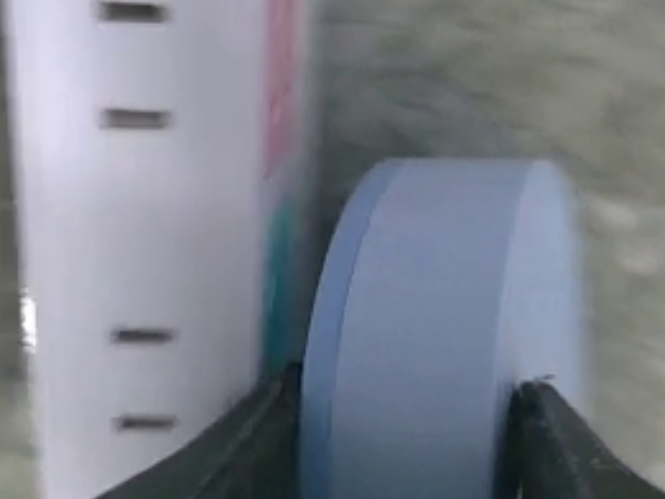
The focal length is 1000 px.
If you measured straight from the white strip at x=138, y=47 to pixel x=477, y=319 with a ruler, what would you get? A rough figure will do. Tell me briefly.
Somewhere around 55 millimetres.

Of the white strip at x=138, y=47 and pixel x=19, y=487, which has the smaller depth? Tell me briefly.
Going with the white strip at x=138, y=47.

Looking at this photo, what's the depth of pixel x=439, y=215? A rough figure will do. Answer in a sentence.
The depth is 143 millimetres.

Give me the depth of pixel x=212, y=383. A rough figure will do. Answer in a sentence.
I'd say 140 millimetres.

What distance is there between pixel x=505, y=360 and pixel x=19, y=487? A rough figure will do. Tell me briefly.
Best guess: 138 millimetres.

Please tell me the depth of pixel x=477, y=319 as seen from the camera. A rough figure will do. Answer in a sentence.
The camera is 131 millimetres from pixel x=477, y=319.

